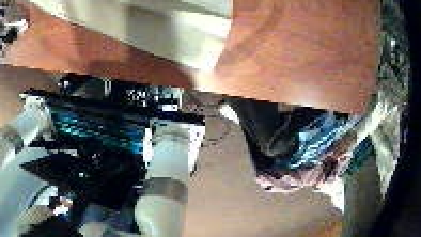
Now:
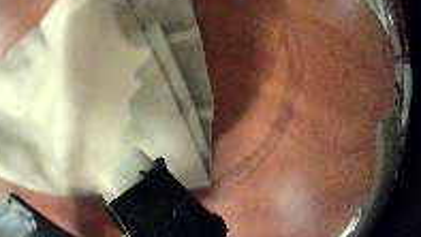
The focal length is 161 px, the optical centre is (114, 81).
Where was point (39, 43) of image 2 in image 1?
out of view
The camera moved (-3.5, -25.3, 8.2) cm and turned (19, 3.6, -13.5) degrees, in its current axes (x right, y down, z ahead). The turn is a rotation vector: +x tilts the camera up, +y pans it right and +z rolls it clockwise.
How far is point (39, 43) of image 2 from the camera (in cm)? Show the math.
Match in image 1: out of view, so can't triangulate
Depth ≈ 23.5 cm
